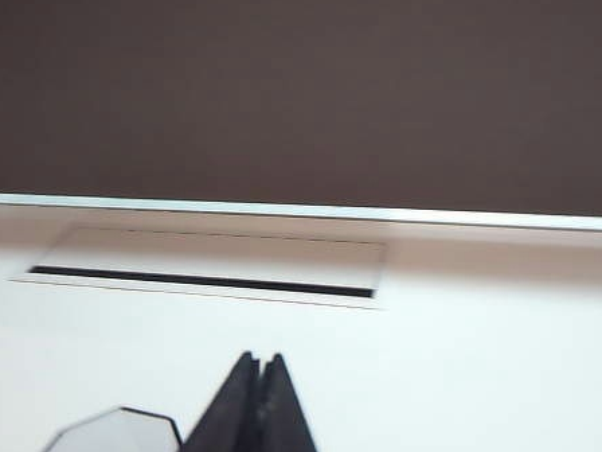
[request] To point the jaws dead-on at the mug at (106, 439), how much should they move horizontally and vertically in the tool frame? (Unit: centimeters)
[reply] 10.9 left, 22.6 down
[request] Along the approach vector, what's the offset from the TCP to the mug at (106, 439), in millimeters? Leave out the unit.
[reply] 133
